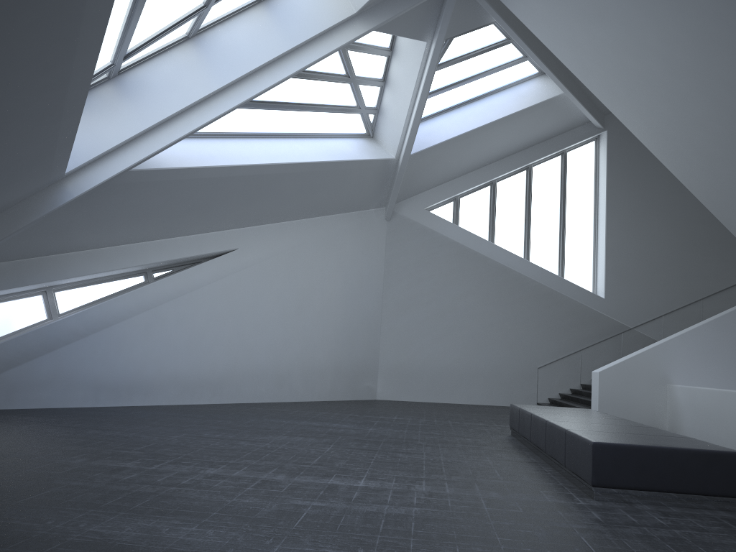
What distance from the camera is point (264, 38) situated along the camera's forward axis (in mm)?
11947

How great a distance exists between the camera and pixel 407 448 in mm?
9200

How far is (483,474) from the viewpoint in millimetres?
7372

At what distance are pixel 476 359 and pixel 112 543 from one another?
17016mm

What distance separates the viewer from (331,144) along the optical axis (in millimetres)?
16900

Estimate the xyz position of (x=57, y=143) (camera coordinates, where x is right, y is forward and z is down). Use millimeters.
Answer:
(-4060, 8324, -1732)

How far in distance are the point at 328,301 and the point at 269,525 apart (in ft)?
43.1

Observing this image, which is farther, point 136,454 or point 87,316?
point 87,316

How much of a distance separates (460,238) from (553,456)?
13.0 m

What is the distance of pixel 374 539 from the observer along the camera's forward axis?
4.47 m

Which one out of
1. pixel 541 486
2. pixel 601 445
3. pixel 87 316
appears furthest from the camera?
pixel 87 316

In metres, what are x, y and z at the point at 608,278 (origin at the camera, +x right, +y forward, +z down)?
(8.09, 21.45, 0.08)

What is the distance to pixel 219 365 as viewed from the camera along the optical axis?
47.9 feet

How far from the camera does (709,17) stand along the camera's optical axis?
8663 millimetres

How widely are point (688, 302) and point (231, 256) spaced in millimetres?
15858

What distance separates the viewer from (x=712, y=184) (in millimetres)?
13902

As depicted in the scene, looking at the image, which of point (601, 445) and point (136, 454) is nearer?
point (601, 445)

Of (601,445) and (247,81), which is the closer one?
(601,445)

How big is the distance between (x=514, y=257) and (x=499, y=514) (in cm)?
1609

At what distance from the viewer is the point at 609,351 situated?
2115 centimetres

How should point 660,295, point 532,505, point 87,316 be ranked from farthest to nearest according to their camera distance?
point 660,295
point 87,316
point 532,505

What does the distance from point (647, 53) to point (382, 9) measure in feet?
17.3

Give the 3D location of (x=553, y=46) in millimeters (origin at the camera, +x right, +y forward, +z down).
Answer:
(4093, 14095, -5078)
